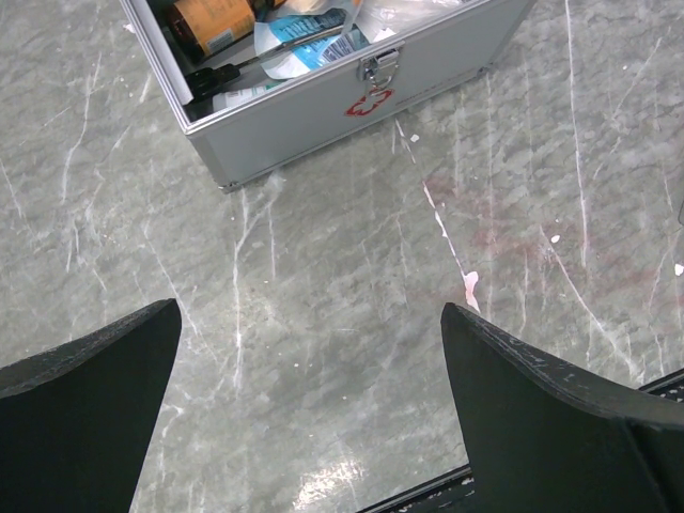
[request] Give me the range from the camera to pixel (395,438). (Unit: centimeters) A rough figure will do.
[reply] 35 cm.
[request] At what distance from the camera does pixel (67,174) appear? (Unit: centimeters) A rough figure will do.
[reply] 36 cm.
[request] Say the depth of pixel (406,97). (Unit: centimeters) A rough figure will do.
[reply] 37 cm.
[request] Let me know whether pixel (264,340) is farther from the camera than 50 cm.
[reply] No.
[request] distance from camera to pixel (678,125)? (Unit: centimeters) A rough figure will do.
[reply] 41 cm.
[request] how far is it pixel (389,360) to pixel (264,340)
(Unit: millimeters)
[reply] 98 mm.
